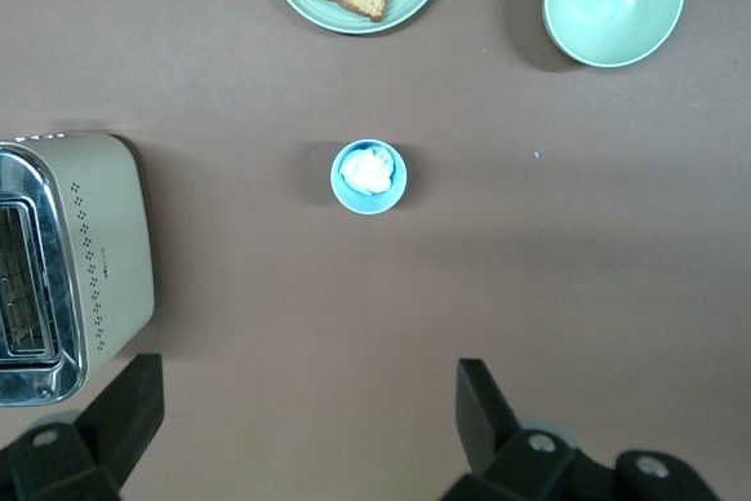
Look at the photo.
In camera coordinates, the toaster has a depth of 44.1 cm.
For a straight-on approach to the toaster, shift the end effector 25.0 cm left and 2.6 cm up.
